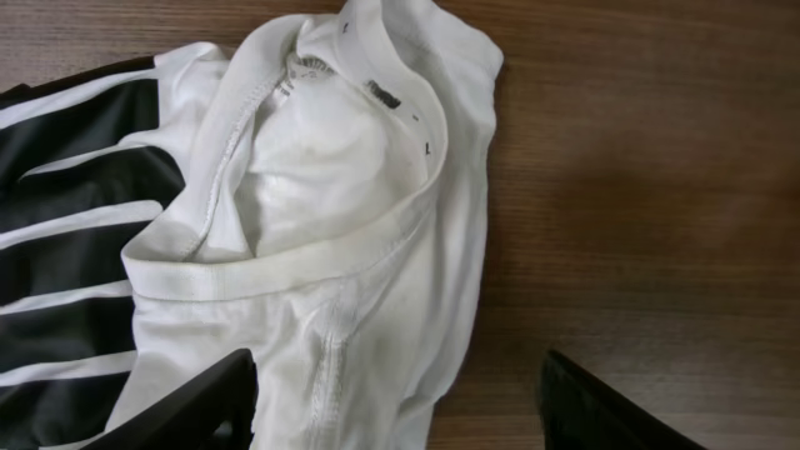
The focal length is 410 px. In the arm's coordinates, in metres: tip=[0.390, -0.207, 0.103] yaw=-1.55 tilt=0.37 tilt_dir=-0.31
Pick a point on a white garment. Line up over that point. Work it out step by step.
White garment: pixel (306, 260)
Spot straight below the gripper: (371, 267)
Offset right in the picture ≈ -0.028 m
Offset up in the picture ≈ 0.012 m
Picture right, in the arm's axes = (cos(yaw), sin(yaw)) = (cos(-1.55), sin(-1.55)) = (0.021, -1.000)
Picture up, in the arm's axes = (-sin(yaw), cos(yaw)) = (1.000, 0.021)
Move = offset right × picture right + offset up × picture up = -0.028 × (0.021, -1.000) + 0.012 × (1.000, 0.021) = (0.011, 0.028) m
Target = tip + move = (0.390, -0.207) + (0.011, 0.028) = (0.401, -0.179) m
Distance to move = √(0.011² + 0.028²) = 0.030 m
Lined up before moving (within 0.02 m)? 0.030 ≥ 0.02, so no
